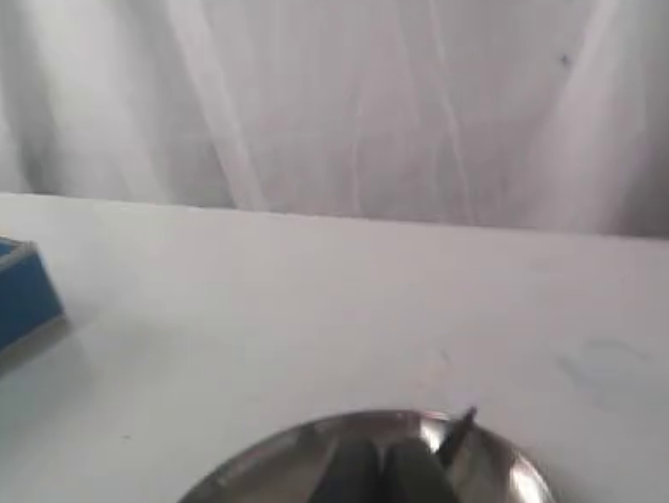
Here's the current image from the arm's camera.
**quick q: point (16, 171) farther from cam than point (156, 438)? Write 1 for yes and 0 for no.**
1

**What's the range from the camera to point (248, 171) in cm? Answer in a sentence.**
It's roughly 101.4 cm from the lens.

**Where along the depth axis is point (616, 265), counting from the camera in cm? Tell me briefly.**
Looks like 70.9 cm.

